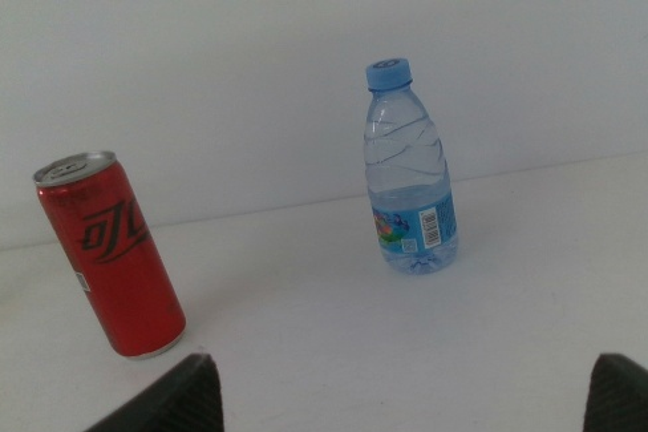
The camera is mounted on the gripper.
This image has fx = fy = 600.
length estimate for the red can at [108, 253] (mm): 155
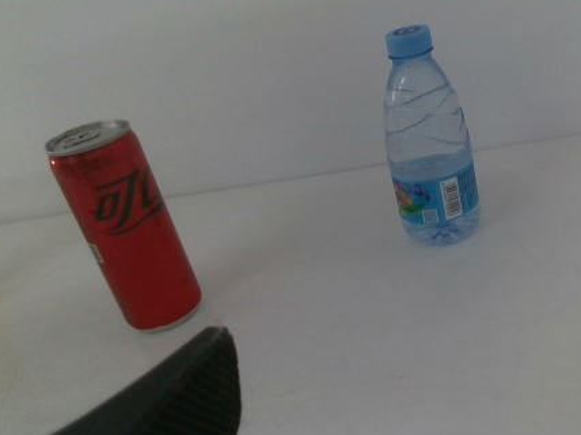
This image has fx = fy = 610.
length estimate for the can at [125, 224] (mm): 156
